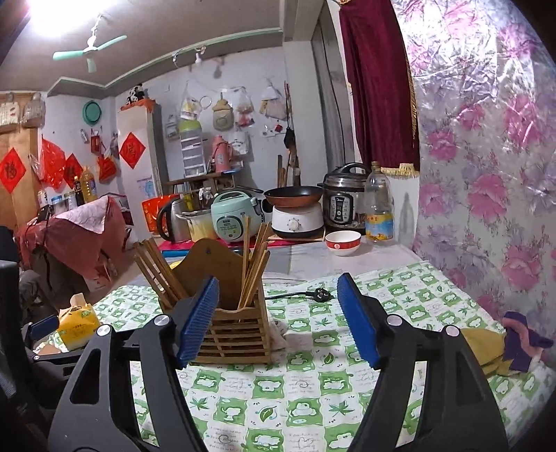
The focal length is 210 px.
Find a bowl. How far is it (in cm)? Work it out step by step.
Location: (340, 242)
Edges: (325, 243), (360, 243)
Span in pixels = 360 - 325 = 35 px
Actual span: about 11.3 cm
Depth = focal length * actual span / span in pixels = 210 * 11.3 / 35 = 67.8 cm
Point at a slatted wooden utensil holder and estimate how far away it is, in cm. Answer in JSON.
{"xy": [236, 338], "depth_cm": 27.0}
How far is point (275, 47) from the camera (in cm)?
190.8
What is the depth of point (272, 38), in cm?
170.8
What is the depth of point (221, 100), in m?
2.120
